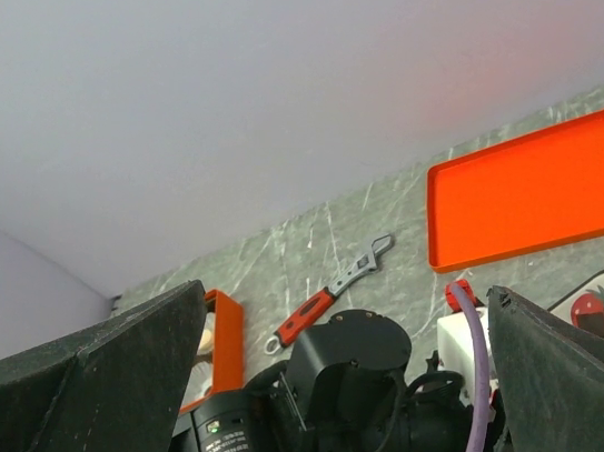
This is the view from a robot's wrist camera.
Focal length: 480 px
Q1. Please report the distance between the lens and the point at (134, 237). I need it in centimeters. No need to be exact. Number only.
A1. 100

Q2. Work out how far the point at (26, 311) is from the camera's viewpoint. I need it in centimeters. No need to be exact. Number only.
A2. 100

Q3. Along the viewing direction, how far away is the point at (449, 399), in centimeters? No need to be exact. Number only.
A3. 34

Q4. Range to the point at (65, 302), in centimeters? No need to be exact. Number only.
A4. 107

Q5. what is distance of the point at (342, 370) to the camera
I need it in centimeters. No need to be exact. Number only.
A5. 28

Q6. Estimate the distance between the camera and the point at (397, 385). I need it in centimeters. No need to be exact. Number only.
A6. 28

Q7. Is the point at (221, 223) more distant from the camera than 200cm?
A7. No

